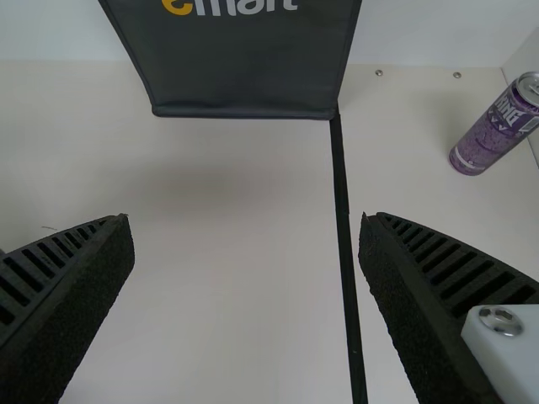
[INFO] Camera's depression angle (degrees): 65°
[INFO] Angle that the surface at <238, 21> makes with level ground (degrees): 89°
